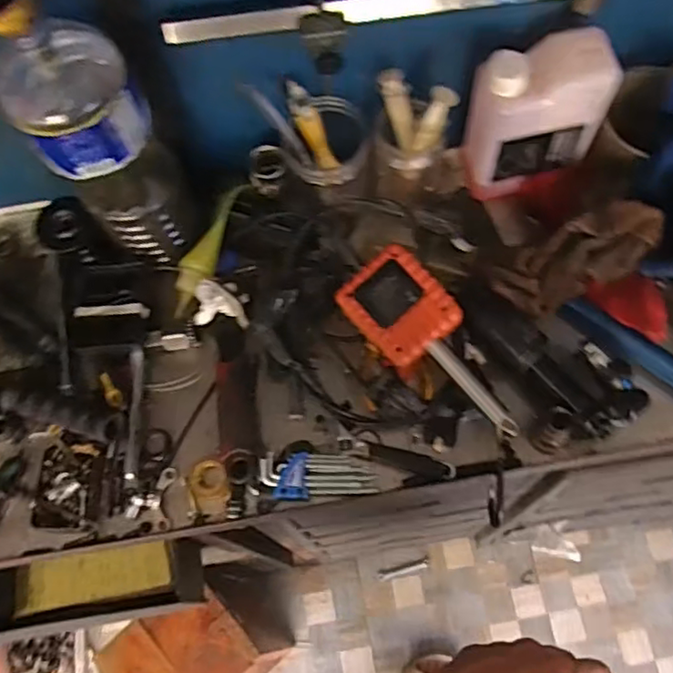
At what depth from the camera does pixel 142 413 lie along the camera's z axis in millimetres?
674

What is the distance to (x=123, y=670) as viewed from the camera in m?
1.019

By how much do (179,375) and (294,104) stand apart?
0.317 metres

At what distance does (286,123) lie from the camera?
0.655m

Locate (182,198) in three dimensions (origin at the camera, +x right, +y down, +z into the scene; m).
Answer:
(-0.167, -0.149, 0.694)

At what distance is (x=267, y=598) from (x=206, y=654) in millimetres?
426

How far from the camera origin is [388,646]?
4.457ft

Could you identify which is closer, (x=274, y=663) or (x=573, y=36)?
(x=573, y=36)

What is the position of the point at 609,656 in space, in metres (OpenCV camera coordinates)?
(0.605, 0.708, 1.294)

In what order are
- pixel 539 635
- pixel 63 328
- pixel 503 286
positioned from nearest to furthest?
pixel 503 286 < pixel 63 328 < pixel 539 635

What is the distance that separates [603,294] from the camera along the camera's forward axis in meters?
0.652

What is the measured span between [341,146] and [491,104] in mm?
163

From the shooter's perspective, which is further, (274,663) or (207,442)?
(274,663)

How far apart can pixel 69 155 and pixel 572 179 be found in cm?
49.7

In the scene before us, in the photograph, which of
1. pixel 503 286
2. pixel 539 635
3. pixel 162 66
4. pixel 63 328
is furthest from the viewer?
pixel 539 635

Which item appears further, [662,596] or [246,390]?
[662,596]

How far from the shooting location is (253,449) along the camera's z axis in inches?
24.77

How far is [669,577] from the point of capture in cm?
134.7

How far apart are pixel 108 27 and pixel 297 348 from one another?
0.338 m

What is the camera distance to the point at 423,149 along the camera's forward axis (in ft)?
2.131

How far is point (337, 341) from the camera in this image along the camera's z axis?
67.1 centimetres

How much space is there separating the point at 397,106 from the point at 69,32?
300 mm

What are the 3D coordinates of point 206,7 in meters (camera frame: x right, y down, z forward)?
(-0.111, -0.281, 0.558)
